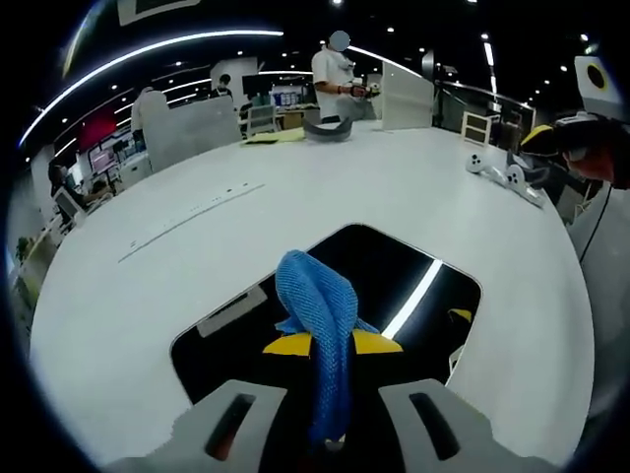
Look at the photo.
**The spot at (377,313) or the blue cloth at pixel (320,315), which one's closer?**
The blue cloth at pixel (320,315)

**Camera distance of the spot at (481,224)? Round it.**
9 inches

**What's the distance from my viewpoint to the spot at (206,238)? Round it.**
9 inches

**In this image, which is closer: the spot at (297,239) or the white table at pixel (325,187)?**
The spot at (297,239)

